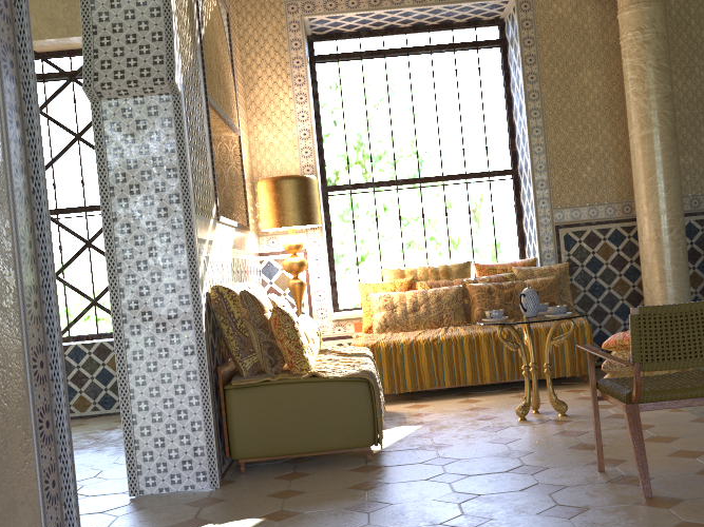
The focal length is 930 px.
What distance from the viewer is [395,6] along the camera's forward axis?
12323mm

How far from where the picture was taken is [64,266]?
12709 millimetres

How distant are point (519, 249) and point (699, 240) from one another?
2.43 metres

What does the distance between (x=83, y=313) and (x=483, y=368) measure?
18.0 feet

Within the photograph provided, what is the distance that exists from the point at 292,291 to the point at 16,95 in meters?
7.82

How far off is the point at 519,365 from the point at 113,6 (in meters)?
6.15

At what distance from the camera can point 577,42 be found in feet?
40.4

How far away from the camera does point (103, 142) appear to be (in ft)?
24.0

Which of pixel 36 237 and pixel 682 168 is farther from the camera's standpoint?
pixel 682 168

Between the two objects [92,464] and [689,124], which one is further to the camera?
[689,124]

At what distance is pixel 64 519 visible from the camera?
12.5 feet

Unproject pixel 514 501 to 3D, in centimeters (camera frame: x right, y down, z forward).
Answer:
(106, 156, 606)

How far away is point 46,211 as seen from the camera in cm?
385

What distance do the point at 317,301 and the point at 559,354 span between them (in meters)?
3.27

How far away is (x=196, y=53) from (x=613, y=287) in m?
6.53

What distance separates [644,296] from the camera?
11.7 metres

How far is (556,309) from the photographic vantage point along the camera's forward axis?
8.73 metres

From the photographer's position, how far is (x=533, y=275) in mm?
11822

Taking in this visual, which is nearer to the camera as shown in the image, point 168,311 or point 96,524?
point 96,524

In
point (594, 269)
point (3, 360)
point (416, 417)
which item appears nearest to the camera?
point (3, 360)

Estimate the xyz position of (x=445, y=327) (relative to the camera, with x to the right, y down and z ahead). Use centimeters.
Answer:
(116, 79, 1144)

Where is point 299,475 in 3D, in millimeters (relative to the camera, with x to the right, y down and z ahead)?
(-423, 1710, 7499)

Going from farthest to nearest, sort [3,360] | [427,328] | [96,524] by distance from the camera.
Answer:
[427,328], [96,524], [3,360]
